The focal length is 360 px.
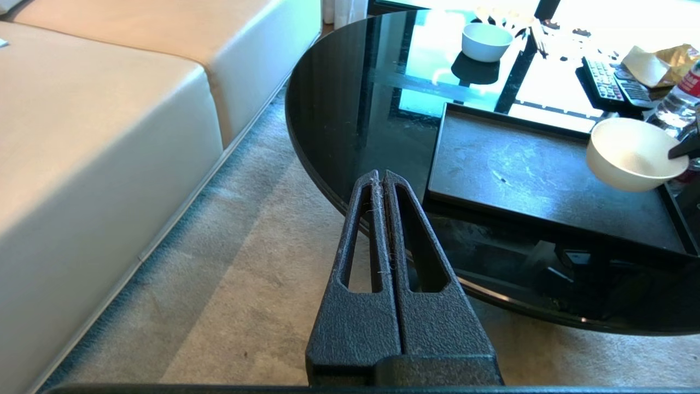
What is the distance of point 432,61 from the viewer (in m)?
0.808

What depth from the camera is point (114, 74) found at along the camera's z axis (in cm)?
72.2

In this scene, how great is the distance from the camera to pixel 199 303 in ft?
2.765

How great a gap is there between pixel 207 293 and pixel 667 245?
2.889ft

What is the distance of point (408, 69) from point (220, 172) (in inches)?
27.86

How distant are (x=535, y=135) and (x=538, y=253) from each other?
0.852 ft

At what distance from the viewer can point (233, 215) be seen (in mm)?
1045

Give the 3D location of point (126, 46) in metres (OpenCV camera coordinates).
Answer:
(-0.525, -0.366, 0.832)

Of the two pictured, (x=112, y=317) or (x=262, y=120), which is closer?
(x=112, y=317)

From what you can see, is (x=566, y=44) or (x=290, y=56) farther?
(x=290, y=56)

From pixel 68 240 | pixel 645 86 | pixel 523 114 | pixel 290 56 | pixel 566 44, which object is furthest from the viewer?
pixel 290 56

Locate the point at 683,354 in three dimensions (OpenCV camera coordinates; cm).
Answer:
(78.7, 35.7, 83.0)

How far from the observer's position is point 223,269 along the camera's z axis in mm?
914

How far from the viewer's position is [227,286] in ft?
2.892

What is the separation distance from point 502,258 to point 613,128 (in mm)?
253

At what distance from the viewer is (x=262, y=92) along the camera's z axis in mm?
1140

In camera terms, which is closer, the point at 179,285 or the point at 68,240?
the point at 68,240

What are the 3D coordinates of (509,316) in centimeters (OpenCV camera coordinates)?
(39.5, 28.2, 87.4)

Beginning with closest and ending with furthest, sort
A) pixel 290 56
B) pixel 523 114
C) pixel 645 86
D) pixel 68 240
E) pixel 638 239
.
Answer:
pixel 638 239, pixel 68 240, pixel 523 114, pixel 645 86, pixel 290 56

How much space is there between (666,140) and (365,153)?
16.20 inches

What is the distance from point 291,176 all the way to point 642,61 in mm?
967

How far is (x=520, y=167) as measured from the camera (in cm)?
56.7

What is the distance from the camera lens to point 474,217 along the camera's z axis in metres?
0.496
